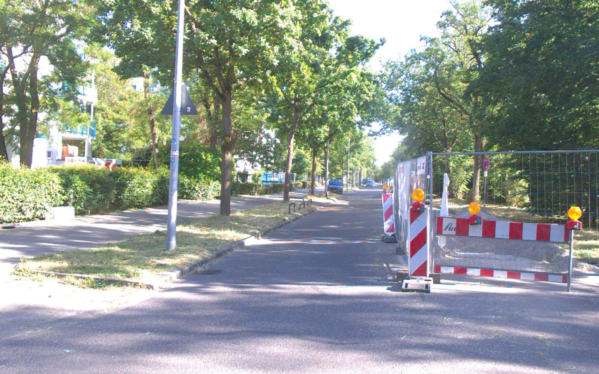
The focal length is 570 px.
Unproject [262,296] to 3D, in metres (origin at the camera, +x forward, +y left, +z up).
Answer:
(7.93, 0.52, -1.46)

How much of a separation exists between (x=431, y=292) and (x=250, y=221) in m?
10.9

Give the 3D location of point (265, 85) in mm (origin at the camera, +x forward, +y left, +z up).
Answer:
(23118, 1374, 3971)

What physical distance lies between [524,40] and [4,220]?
49.8 ft

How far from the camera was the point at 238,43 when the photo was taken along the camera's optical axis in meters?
15.6

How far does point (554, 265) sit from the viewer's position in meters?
11.2

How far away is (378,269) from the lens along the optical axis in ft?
33.9

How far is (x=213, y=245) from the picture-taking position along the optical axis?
41.0ft

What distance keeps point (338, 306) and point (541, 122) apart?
54.9 ft

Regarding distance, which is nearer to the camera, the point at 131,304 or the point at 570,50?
the point at 131,304

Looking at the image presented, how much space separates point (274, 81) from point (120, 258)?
467 inches

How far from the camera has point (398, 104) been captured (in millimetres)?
48012

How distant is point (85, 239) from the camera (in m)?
13.3

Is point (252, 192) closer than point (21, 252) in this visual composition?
No

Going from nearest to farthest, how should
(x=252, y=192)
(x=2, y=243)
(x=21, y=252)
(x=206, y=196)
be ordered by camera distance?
(x=21, y=252), (x=2, y=243), (x=206, y=196), (x=252, y=192)

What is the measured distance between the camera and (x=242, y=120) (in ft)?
130

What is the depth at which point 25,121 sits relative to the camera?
22.9 m

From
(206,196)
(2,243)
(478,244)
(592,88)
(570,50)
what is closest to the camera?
(2,243)

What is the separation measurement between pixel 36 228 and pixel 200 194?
1703 centimetres

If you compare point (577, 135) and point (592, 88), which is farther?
point (577, 135)

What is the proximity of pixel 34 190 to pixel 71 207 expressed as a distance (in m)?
2.05

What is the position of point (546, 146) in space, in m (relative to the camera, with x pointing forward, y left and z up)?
(20.44, -8.94, 1.41)

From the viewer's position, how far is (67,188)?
58.0 ft
